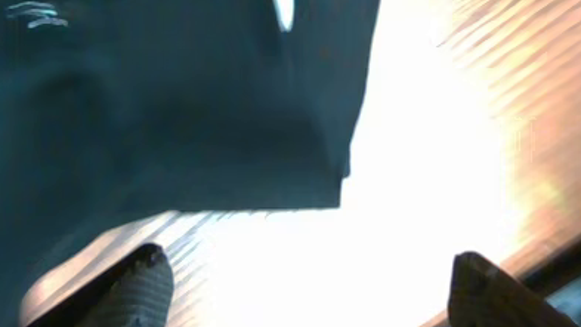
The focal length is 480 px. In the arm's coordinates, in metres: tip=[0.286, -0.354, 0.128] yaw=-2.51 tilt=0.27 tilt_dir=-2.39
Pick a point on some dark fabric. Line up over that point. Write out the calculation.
Dark fabric: at (46, 132)
Going straight down, the gripper lands at: (229, 53)
Gap right in the image ≈ -0.081 m
Gap up in the image ≈ -0.030 m
Image right, in the arm's axes = (cos(yaw), sin(yaw)) = (cos(-2.51), sin(-2.51)) = (-0.807, -0.590)
Image up, in the arm's axes = (-sin(yaw), cos(yaw)) = (0.590, -0.807)
Move = gap right × image right + gap up × image up = -0.081 × (-0.807, -0.590) + (-0.030) × (0.590, -0.807) = (0.048, 0.072) m
New position = tip + move = (0.286, -0.354) + (0.048, 0.072) = (0.334, -0.282) m
Distance to move = √(0.048² + 0.072²) = 0.087 m
Lined up to begin with (within 0.02 m)? 0.087 ≥ 0.02, so no
